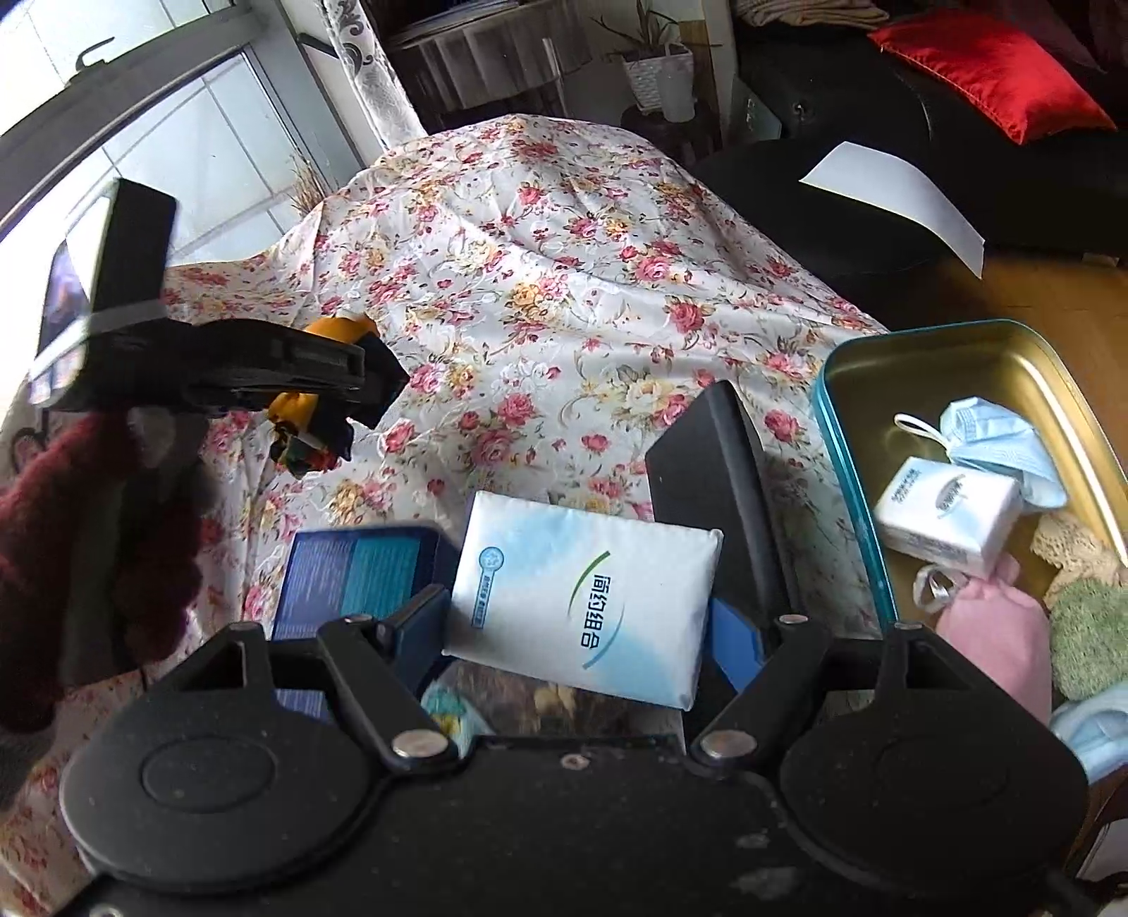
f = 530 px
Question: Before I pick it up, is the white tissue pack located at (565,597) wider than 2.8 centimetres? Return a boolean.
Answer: true

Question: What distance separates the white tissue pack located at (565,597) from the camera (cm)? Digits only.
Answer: 13

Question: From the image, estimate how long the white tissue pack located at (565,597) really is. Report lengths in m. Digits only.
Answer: 0.06

